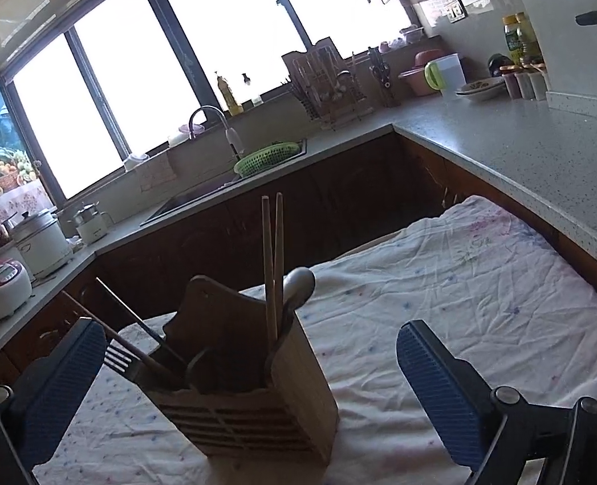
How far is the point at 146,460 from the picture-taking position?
0.331 m

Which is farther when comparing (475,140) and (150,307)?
(150,307)

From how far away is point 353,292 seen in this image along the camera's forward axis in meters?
0.501

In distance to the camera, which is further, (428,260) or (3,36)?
(3,36)

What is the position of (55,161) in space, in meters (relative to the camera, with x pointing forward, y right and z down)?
(2.015, -1.718, -0.567)

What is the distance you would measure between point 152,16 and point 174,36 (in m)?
0.216

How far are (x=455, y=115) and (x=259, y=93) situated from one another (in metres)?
1.184

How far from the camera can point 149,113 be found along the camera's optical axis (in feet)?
6.303

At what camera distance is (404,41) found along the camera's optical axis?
1.562 m

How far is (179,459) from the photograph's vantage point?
0.327 metres

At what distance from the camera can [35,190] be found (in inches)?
74.94

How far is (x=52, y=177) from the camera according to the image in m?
2.039

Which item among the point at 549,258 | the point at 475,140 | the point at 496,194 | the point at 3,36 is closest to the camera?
the point at 549,258

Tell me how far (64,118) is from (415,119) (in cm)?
218.1

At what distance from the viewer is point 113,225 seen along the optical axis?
1.889 meters

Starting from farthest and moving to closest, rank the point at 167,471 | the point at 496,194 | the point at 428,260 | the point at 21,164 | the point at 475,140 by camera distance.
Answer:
the point at 21,164
the point at 475,140
the point at 496,194
the point at 428,260
the point at 167,471

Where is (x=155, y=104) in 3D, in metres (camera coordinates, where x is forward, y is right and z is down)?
(1.896, -0.853, -0.841)

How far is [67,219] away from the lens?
1.991m

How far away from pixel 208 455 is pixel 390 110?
1467 millimetres

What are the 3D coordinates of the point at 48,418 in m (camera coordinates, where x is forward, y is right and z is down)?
(0.064, -0.060, 0.046)

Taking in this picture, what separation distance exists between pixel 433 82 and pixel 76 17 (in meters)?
2.165

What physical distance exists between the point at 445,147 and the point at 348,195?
2.012 ft

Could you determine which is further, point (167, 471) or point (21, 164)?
point (21, 164)
